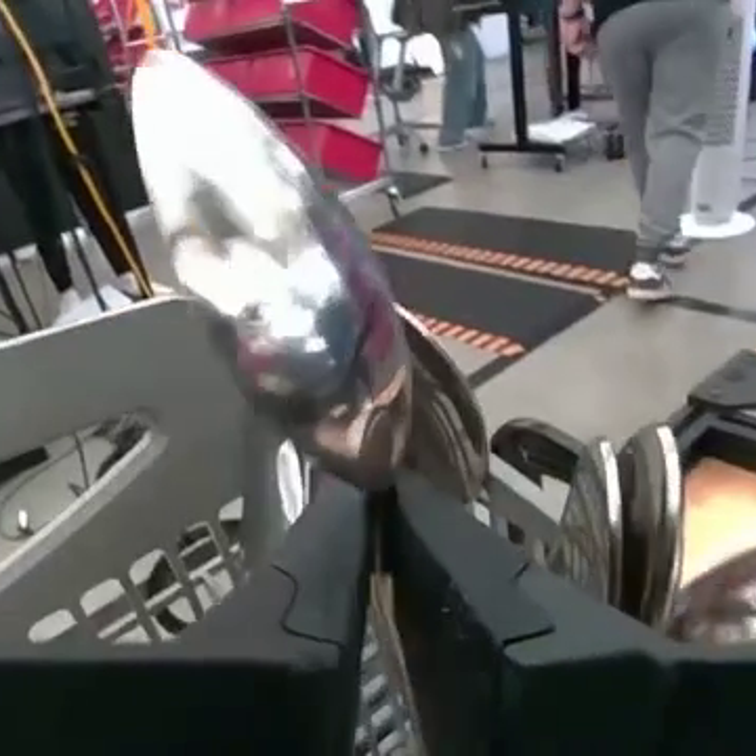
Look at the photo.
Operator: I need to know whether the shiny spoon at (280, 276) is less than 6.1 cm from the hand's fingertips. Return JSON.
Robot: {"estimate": true}
